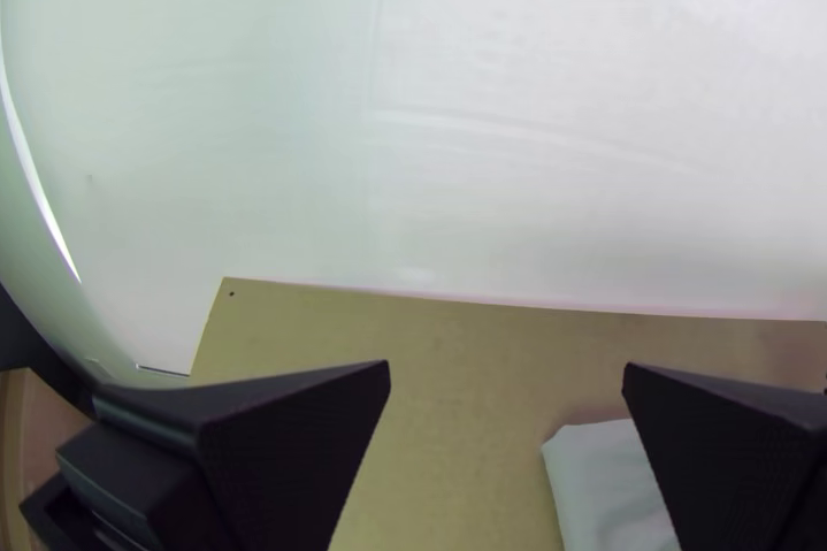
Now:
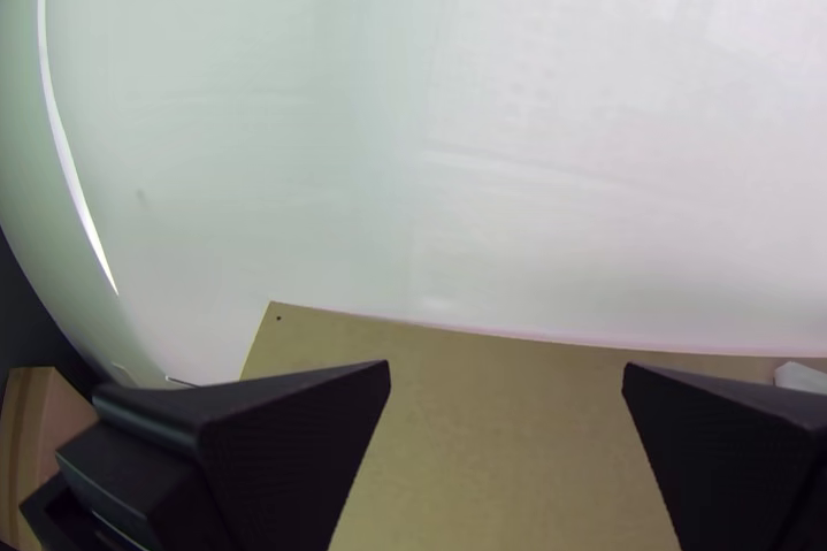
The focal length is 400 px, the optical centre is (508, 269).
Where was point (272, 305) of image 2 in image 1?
[225, 281]
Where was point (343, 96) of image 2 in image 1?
[285, 52]
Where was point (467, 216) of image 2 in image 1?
[422, 174]
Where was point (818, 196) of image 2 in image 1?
[801, 152]
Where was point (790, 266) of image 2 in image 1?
[772, 225]
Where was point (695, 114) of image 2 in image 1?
[667, 59]
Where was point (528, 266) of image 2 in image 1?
[490, 226]
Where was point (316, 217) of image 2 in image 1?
[266, 185]
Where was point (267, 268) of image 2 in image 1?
[221, 242]
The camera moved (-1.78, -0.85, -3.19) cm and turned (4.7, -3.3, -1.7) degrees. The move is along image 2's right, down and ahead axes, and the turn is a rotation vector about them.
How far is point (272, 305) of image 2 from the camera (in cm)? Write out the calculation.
In image 1: (225, 281)
Lens distortion: too large to triangulate
Depth ≈ 49.3 cm
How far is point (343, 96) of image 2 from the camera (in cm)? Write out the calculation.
In image 1: (285, 52)
Lens distortion: too large to triangulate
Depth ≈ 33.0 cm
